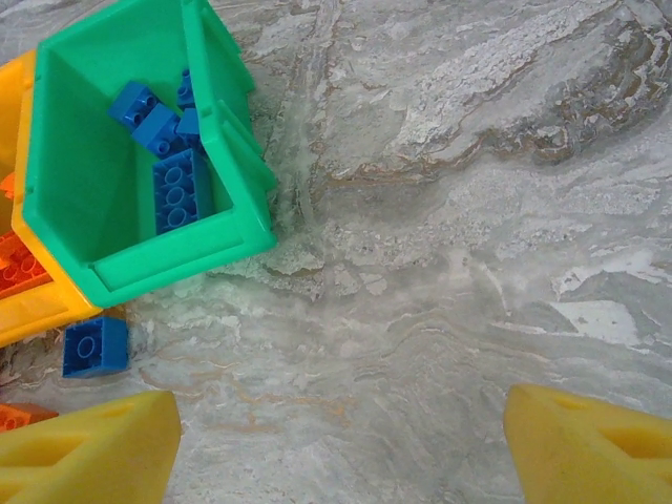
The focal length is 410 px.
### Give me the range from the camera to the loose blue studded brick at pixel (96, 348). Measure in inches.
9.8

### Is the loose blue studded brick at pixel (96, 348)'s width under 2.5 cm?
no

